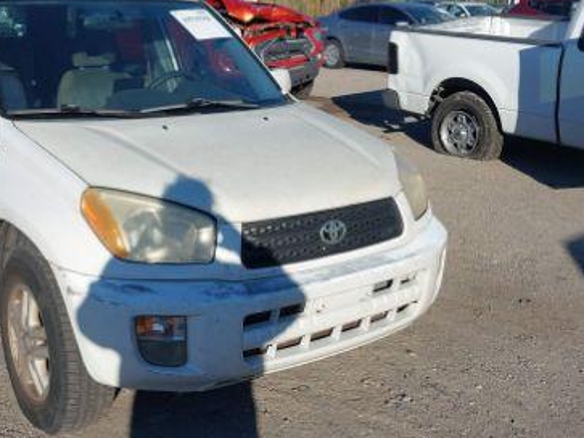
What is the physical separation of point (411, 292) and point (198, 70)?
1.69 m

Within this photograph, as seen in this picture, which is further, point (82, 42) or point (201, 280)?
point (82, 42)

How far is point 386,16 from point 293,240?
15080 mm

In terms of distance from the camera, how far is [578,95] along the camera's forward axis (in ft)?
24.8

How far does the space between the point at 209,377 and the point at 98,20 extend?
2.06 m

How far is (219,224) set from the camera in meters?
2.99

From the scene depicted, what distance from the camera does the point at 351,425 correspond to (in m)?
3.54

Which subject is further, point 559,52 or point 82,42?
point 559,52

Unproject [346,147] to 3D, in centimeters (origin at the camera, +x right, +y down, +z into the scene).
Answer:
(25, -33, 372)

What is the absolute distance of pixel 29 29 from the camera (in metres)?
3.77

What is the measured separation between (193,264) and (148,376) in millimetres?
435

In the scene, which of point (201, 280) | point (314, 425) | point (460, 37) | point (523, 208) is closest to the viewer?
point (201, 280)

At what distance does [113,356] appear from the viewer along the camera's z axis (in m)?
2.85

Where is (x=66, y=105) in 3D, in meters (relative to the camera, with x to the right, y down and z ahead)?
(-1.03, -0.52, 3.63)

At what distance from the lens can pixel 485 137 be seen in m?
8.52

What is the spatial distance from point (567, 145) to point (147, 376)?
235 inches

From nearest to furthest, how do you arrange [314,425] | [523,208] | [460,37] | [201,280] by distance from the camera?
[201,280]
[314,425]
[523,208]
[460,37]

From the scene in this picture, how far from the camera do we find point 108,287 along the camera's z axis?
2810 millimetres

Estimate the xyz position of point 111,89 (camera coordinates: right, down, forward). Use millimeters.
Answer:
(-870, -625, 3847)

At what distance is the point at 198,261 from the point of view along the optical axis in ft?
9.62

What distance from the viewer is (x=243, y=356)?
2962 millimetres

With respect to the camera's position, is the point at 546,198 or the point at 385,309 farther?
the point at 546,198

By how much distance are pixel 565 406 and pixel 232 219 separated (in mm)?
1891
